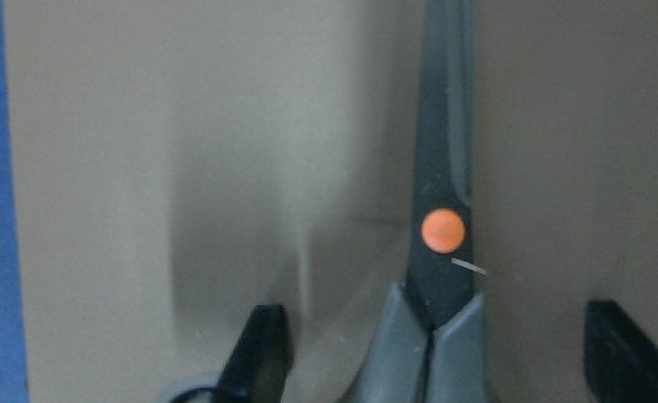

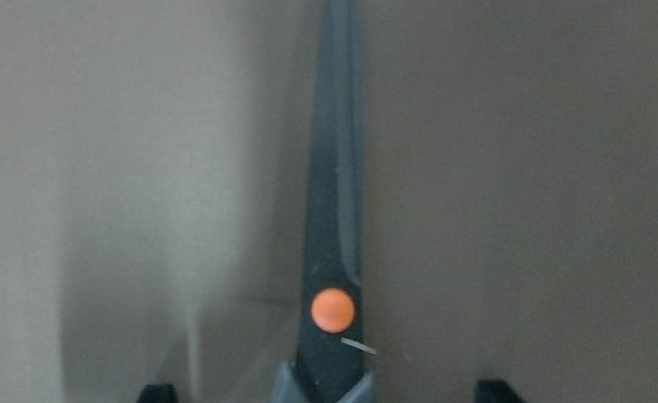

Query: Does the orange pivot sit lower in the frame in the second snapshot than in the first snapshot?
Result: Yes
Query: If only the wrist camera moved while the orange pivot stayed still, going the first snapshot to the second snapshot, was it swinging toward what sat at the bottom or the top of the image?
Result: The top
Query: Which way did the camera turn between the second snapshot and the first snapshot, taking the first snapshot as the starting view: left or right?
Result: Right
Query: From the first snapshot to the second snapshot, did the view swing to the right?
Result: Yes
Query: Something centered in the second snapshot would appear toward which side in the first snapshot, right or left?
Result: Right
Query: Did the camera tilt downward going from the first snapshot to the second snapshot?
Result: No
